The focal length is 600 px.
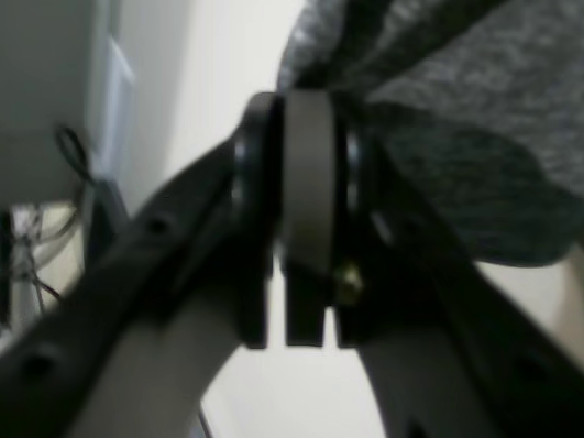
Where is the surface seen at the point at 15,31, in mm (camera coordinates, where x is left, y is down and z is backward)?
(246, -168, -525)

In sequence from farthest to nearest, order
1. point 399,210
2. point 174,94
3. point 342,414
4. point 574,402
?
point 174,94, point 342,414, point 399,210, point 574,402

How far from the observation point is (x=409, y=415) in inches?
3.26

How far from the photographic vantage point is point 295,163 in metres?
0.093

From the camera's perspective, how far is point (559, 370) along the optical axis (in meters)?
0.063

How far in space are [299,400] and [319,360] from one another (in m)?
0.034

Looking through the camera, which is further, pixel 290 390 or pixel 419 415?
pixel 290 390

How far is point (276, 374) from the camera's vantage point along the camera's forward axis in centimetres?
33.0

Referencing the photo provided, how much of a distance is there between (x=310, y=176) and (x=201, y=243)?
19 mm

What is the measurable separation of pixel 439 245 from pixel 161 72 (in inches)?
15.00

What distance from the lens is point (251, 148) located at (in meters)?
0.092

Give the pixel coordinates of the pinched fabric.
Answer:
[530, 50]

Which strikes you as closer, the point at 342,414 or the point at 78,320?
the point at 78,320

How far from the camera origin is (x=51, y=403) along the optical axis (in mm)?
59

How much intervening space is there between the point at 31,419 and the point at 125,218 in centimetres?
48.1

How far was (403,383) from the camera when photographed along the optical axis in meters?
0.085

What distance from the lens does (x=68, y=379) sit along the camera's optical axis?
62mm

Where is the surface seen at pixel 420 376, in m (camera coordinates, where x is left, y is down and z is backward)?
(-0.016, 0.020, -0.078)
